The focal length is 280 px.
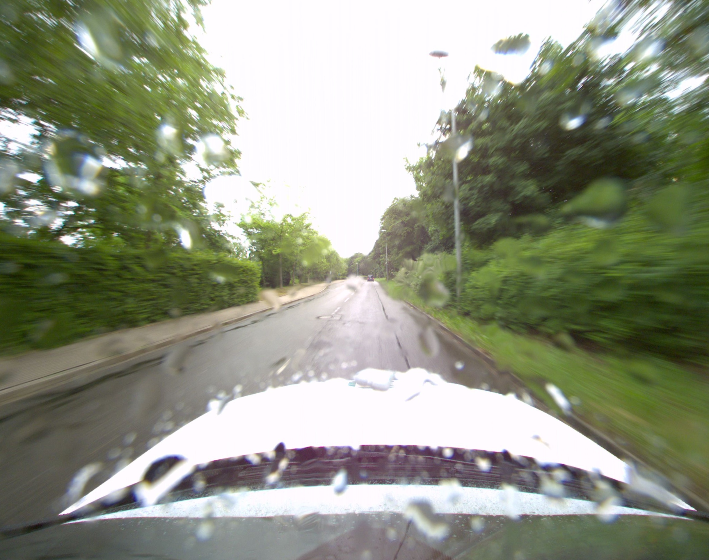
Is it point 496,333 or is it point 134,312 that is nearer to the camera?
point 496,333

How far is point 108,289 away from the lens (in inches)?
316

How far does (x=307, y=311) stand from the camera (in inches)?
492

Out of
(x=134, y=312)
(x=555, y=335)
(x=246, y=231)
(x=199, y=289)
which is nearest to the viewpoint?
(x=555, y=335)

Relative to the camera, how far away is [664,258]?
10.7ft

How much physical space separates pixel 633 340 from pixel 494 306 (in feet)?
8.84

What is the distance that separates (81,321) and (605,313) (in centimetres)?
1074

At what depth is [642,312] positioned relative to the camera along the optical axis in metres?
3.39

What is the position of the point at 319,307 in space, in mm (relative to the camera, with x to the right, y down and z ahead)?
(-1758, 1355, 14521)

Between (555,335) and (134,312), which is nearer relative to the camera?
(555,335)

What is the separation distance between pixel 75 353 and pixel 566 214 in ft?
48.6

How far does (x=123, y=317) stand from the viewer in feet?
27.8

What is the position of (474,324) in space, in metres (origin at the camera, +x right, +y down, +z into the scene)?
(2.78, 1.01, 6.44)

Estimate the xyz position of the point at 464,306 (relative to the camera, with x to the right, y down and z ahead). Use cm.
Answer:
(334, 77, 841)

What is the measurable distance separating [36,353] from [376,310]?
9.58 m

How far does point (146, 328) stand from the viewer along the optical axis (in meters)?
8.92

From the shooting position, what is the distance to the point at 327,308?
1328 cm

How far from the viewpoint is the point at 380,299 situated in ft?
58.7

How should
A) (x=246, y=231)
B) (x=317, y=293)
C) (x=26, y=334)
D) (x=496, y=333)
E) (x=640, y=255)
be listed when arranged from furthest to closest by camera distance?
(x=246, y=231) → (x=317, y=293) → (x=26, y=334) → (x=496, y=333) → (x=640, y=255)

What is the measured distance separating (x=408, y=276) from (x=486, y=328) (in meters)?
16.4

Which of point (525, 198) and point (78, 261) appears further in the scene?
point (525, 198)

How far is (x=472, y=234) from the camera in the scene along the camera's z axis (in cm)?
1336

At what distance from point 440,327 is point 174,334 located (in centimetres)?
738
